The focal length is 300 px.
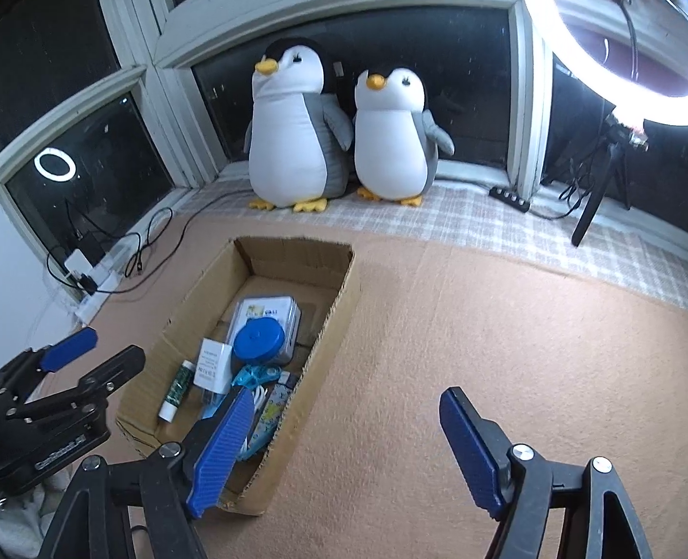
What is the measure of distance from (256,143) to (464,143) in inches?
13.88

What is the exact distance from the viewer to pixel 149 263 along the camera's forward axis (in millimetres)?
499

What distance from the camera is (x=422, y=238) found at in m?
0.389

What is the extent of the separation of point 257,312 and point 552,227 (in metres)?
0.423

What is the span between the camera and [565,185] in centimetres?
39.5

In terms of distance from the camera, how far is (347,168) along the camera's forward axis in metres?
0.477

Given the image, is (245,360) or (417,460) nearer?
(417,460)

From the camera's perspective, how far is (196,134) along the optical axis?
0.606 metres

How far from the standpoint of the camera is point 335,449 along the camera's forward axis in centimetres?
22.5

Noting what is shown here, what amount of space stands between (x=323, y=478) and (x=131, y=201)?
708 mm

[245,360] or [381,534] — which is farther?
[245,360]

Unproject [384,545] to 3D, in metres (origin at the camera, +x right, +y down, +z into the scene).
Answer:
(0.031, 0.200, 0.159)

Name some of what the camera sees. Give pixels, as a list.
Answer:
- box (335,343)

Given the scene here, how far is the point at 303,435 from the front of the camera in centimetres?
23.8

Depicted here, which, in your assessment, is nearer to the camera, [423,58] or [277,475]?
[277,475]

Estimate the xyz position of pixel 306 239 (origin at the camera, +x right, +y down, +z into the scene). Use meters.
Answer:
(-0.040, -0.043, 0.318)

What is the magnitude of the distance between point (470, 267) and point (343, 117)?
29.1cm

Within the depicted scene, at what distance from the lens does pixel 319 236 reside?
0.433m
